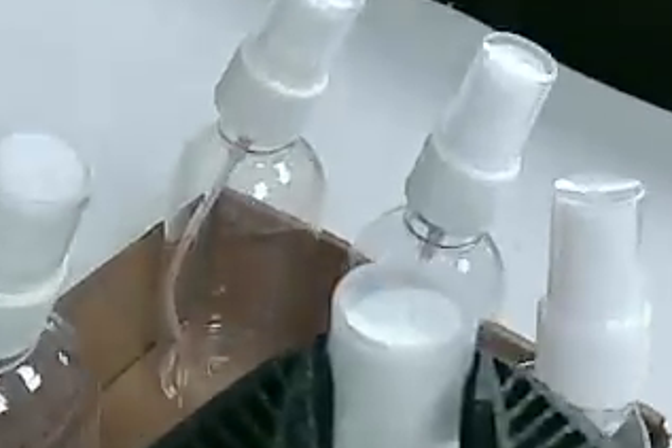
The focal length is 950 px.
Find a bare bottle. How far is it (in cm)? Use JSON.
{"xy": [249, 185], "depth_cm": 23.9}
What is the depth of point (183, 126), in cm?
40.4
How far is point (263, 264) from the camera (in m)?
0.254
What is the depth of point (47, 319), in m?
0.174
